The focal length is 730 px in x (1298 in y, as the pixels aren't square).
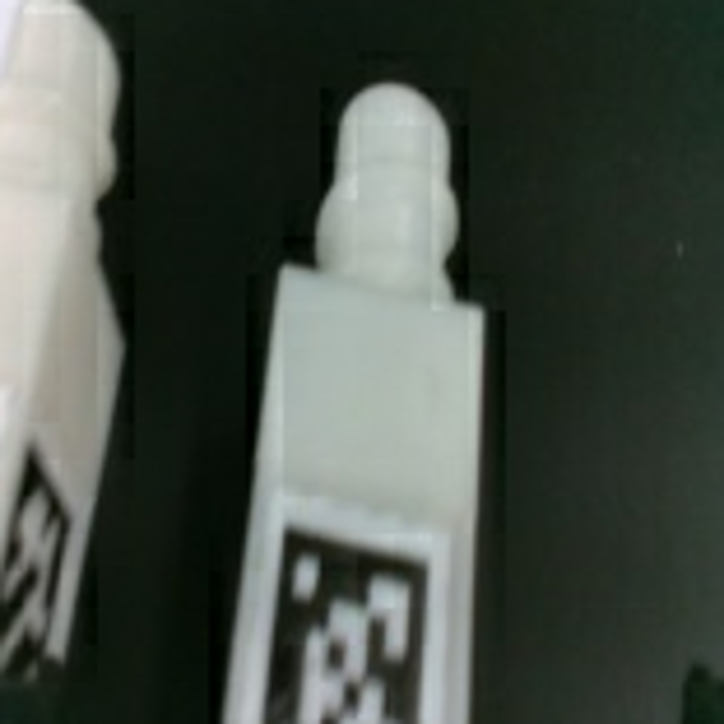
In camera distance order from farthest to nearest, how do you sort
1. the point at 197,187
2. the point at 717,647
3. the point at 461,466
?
1. the point at 197,187
2. the point at 717,647
3. the point at 461,466

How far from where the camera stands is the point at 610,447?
0.133 m

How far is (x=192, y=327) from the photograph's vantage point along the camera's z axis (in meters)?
0.136

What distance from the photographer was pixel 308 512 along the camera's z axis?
96mm

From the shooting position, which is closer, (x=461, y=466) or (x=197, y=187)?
(x=461, y=466)

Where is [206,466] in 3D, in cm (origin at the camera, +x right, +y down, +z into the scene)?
(-2.8, 1.0, 12.9)

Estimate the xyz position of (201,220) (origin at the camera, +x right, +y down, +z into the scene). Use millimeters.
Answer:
(-31, -16, 142)

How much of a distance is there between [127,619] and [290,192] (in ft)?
0.180

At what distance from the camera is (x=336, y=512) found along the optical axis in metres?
0.096

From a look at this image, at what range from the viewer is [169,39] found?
0.153m

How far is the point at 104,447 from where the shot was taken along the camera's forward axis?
12.8 centimetres

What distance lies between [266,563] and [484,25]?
9.2 centimetres

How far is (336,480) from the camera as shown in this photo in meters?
0.097

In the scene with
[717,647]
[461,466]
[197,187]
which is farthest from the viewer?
[197,187]

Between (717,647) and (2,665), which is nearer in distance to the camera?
(2,665)

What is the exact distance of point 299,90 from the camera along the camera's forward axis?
151 millimetres

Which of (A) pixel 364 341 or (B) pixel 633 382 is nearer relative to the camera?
(A) pixel 364 341

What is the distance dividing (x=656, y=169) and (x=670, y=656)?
55 millimetres

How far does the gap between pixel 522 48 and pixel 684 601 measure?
0.228 ft

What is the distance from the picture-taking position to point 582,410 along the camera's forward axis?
134mm

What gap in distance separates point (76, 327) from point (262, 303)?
3.6 centimetres

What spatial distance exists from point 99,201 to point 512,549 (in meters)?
0.087

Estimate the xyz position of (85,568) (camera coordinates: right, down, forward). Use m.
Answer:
(-0.047, 0.020, 0.124)
